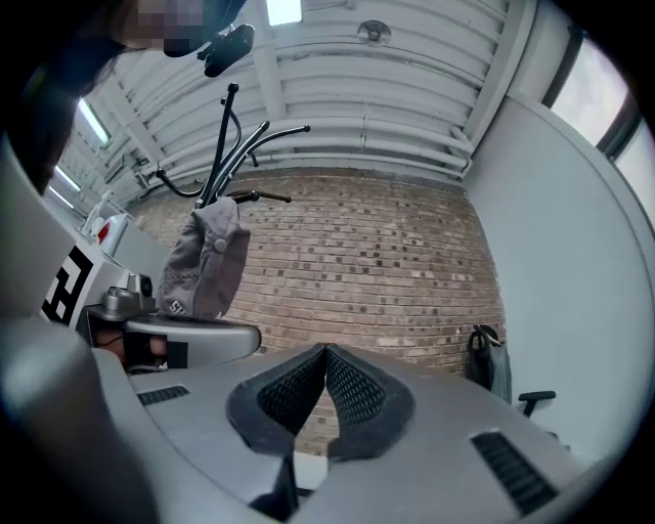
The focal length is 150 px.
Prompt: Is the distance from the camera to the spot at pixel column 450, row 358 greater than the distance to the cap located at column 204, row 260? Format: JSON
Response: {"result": true}

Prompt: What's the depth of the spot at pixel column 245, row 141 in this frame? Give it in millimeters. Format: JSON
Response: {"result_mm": 348}

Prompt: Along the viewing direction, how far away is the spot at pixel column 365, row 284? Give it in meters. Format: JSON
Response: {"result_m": 0.897}

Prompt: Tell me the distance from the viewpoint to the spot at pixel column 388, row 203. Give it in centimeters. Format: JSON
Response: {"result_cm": 112.9}

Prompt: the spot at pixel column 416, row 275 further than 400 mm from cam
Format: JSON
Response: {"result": true}

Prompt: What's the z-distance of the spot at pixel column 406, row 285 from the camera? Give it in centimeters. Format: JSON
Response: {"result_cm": 88.3}

